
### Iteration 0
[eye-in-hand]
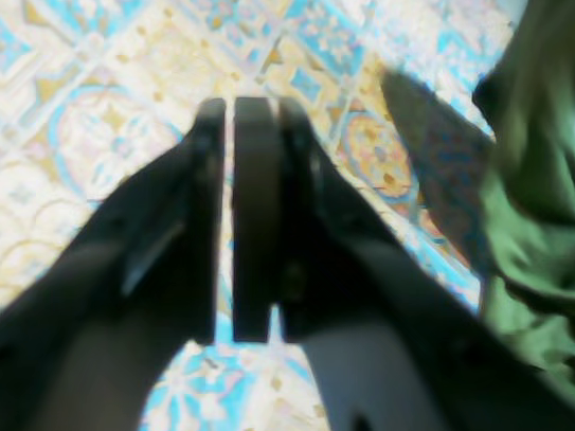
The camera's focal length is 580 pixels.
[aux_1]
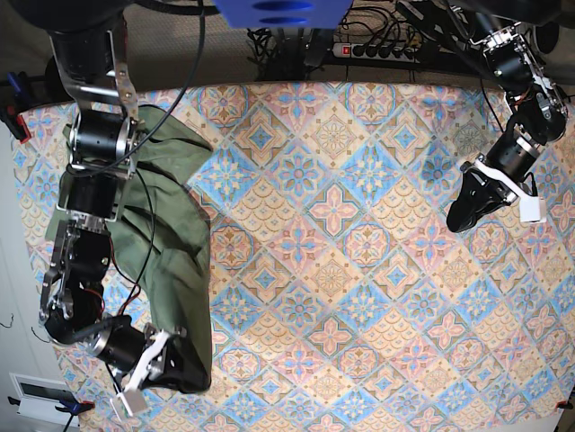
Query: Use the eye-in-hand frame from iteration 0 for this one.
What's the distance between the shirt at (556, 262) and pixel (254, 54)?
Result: Around 32.0 cm

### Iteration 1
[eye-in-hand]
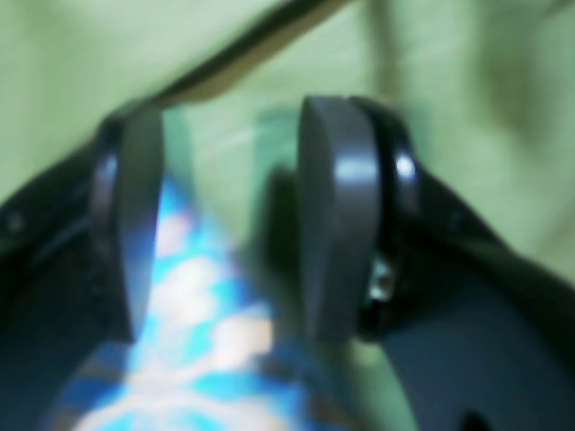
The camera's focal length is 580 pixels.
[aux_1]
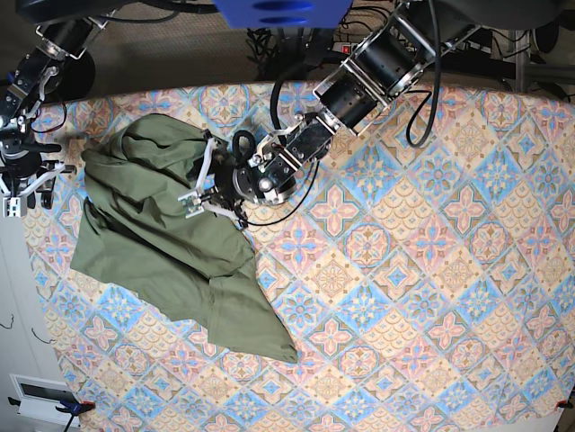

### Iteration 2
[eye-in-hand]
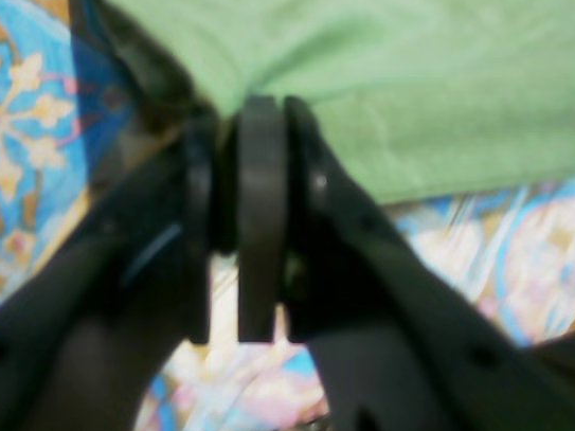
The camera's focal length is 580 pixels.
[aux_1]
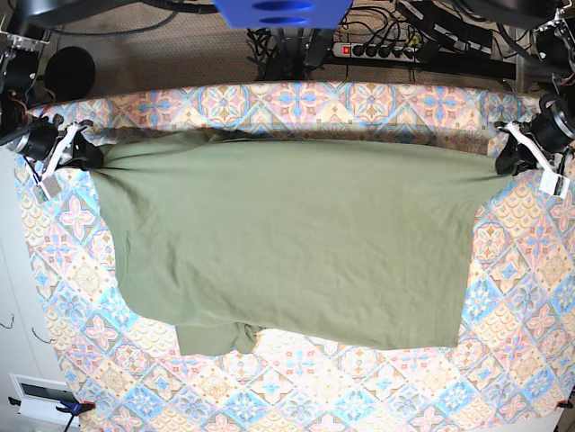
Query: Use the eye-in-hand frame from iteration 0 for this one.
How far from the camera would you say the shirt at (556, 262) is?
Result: Around 52.5 cm
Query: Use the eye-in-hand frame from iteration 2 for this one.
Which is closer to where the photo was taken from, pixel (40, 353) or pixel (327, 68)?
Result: Pixel (40, 353)
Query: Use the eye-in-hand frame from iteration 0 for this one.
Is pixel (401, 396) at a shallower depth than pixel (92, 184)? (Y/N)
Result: Y
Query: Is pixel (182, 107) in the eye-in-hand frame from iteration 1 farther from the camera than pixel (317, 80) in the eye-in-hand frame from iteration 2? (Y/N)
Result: N
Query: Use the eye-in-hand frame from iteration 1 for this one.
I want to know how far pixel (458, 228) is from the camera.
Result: Around 8.3 cm
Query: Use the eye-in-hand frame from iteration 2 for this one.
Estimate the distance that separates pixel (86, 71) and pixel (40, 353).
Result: Around 19.3 cm
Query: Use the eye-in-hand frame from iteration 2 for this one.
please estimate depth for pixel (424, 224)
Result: Around 26.3 cm
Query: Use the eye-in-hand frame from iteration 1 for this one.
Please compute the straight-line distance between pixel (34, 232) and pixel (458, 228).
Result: Around 6.0 cm
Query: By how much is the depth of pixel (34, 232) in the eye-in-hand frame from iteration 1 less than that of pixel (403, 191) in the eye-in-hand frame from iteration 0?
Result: 41.4 cm
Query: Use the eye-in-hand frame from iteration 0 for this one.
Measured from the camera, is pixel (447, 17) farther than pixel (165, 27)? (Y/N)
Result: Y
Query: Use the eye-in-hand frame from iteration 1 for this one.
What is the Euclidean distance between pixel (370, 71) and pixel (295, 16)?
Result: Around 2.4 cm
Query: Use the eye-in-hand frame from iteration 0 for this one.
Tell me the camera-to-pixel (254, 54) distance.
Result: Around 44.3 cm
